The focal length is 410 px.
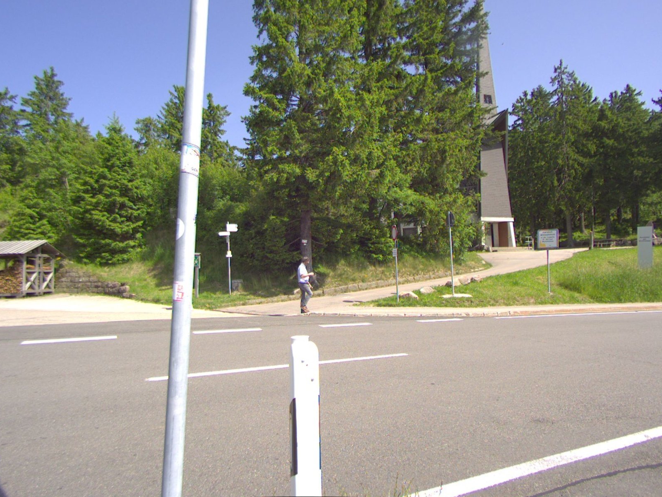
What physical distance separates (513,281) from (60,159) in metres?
27.1

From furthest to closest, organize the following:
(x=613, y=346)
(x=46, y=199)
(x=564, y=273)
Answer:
(x=46, y=199) → (x=564, y=273) → (x=613, y=346)

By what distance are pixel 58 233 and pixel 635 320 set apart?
29.1 meters

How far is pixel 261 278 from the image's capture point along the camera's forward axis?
1962cm

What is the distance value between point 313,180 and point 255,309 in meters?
5.53

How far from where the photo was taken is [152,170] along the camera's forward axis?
2644cm

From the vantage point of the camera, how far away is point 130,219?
77.3 feet

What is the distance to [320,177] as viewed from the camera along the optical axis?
16.3 meters

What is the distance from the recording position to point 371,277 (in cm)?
2083

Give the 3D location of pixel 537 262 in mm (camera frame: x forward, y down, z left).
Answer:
(24489, 806, -12040)

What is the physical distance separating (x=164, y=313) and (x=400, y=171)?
13.4 m

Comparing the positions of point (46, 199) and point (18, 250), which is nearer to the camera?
point (18, 250)

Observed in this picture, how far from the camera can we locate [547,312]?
13.0m

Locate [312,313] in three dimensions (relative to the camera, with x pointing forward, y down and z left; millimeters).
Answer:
(11924, 1836, 560)

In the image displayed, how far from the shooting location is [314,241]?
73.8 feet

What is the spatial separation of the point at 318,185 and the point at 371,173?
2.54 m

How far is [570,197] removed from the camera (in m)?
54.0

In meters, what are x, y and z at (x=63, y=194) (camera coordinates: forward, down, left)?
(25.14, -3.30, 17.05)

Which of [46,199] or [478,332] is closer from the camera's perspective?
[478,332]

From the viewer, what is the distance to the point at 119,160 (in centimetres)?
2432

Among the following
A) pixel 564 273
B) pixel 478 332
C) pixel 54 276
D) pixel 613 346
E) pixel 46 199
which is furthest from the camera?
pixel 46 199

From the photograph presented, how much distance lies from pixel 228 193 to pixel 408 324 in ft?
69.5

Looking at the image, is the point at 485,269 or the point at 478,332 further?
the point at 485,269
